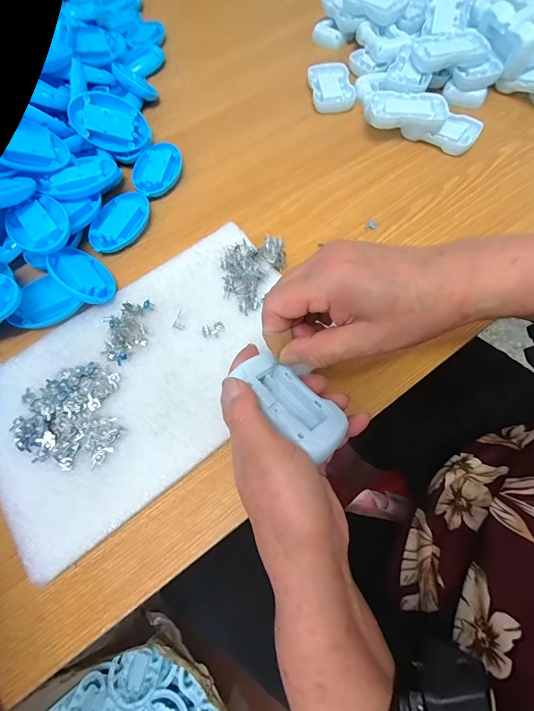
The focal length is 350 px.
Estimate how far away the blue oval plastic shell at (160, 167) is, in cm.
41.8
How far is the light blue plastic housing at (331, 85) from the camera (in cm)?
47.6
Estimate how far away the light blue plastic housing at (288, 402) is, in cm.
24.5
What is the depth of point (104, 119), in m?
0.399
